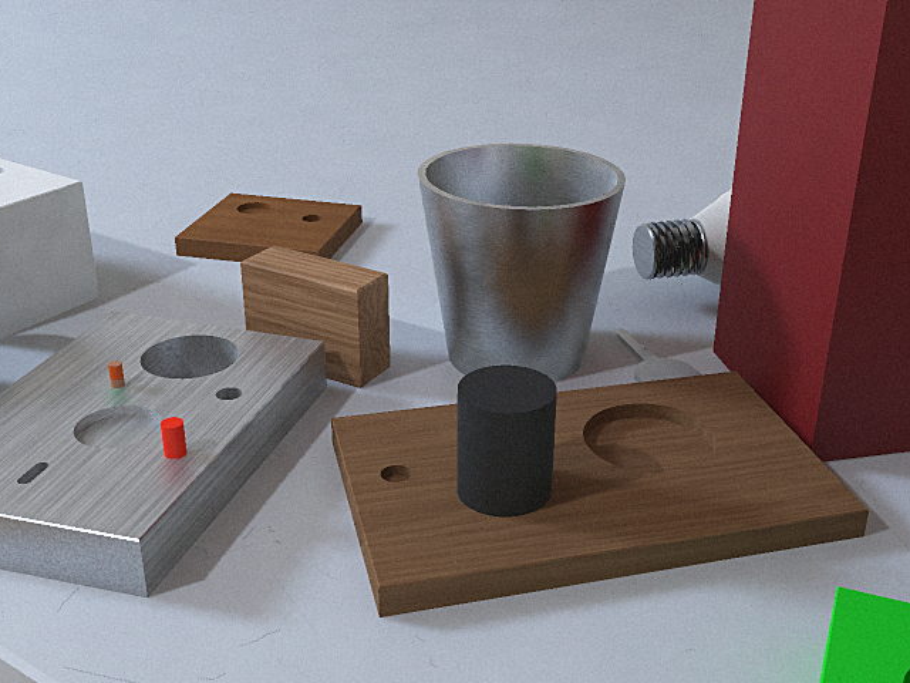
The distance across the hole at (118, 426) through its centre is 27 millimetres.
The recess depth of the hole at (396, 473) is 4 millimetres.
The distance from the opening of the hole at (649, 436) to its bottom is 6 millimetres.
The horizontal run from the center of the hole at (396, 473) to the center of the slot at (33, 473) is 109 millimetres.
